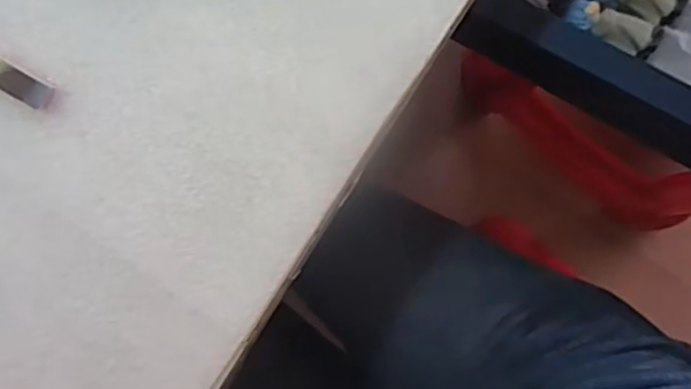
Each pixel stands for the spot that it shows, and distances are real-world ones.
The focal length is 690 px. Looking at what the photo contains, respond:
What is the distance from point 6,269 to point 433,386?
0.298m

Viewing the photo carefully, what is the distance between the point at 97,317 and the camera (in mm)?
272

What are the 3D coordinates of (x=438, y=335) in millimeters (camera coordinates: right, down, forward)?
(61, 95, 482)

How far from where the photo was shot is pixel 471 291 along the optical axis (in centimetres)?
48.2

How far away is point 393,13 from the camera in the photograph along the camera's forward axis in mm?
261

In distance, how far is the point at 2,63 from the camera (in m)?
0.268

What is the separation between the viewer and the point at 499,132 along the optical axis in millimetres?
1040

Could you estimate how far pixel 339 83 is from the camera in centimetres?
26.3

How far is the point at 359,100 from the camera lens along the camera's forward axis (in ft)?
0.856

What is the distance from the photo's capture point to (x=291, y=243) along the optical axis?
26.5 cm

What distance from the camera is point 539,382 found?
455 millimetres

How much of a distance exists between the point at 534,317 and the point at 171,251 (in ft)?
0.917

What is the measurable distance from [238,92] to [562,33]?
235 millimetres

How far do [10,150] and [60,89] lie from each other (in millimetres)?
33

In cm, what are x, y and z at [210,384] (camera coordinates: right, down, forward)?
(-5.4, 7.4, 27.1)

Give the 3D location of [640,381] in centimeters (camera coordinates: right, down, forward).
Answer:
(17.3, 11.0, 43.0)

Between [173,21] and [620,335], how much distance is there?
0.342 meters

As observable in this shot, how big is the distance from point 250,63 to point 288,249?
7.4cm
